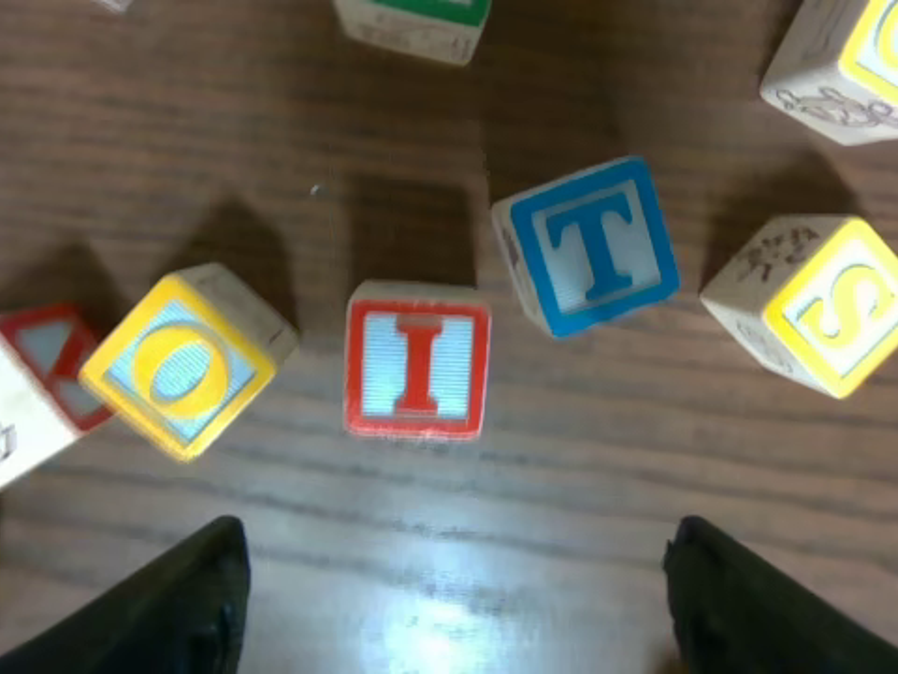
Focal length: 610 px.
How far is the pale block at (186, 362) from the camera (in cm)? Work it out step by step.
Actual size ≈ 3.9 cm
Edge pixels: (132, 424), (249, 290)
Apparent size = √((249 − 132)² + (424 − 290)²) = 178 px
Distance = focal length × actual size / apparent size = 610 × 3.9 / 178 = 13.4 cm
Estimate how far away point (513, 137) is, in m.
0.15
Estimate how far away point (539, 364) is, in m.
0.16
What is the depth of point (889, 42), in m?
0.12
